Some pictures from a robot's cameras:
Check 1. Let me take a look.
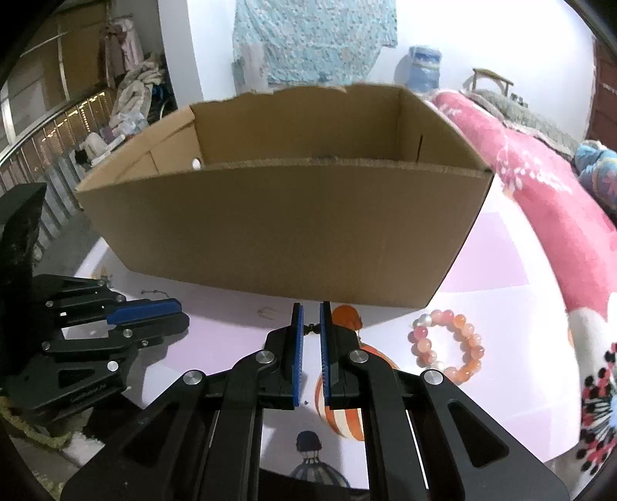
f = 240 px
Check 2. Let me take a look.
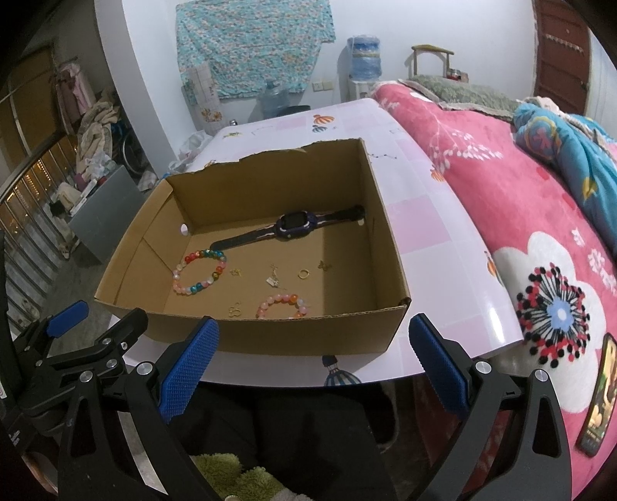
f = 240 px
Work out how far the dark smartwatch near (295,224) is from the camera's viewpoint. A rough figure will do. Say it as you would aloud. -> Thirteen inches
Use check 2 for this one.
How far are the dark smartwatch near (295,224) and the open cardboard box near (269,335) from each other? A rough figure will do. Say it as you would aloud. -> Seven inches
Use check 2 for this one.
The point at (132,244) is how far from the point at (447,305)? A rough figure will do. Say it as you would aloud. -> Fifteen inches
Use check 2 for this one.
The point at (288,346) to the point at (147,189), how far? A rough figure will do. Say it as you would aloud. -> Seventy-seven inches
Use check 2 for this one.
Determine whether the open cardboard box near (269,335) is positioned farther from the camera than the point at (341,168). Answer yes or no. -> No
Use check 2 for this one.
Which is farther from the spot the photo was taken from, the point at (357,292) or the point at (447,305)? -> The point at (357,292)
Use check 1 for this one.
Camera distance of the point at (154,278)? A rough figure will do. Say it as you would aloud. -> Eight inches
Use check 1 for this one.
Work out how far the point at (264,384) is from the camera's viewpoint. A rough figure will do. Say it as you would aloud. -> Three inches
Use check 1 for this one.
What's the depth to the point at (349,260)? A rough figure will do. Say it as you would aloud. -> Five inches
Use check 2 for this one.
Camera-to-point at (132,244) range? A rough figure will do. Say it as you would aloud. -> Nine inches
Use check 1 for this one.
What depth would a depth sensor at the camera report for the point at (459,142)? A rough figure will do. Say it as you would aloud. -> Four inches
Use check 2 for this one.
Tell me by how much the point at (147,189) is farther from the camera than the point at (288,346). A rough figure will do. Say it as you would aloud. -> Fifty-two inches
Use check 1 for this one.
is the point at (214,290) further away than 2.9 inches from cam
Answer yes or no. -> Yes
